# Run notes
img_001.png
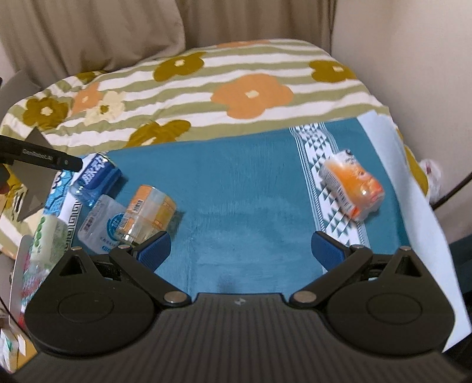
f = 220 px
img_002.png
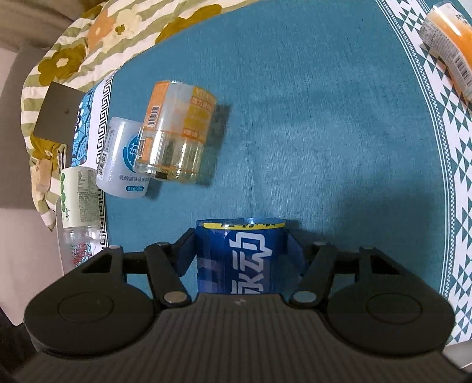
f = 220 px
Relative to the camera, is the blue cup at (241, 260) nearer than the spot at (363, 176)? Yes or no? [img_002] yes
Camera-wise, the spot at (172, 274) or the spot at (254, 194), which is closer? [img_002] the spot at (172, 274)
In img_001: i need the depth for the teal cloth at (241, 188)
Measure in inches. 12.7 in
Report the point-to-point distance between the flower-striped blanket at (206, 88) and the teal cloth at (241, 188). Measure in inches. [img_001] 25.1 in
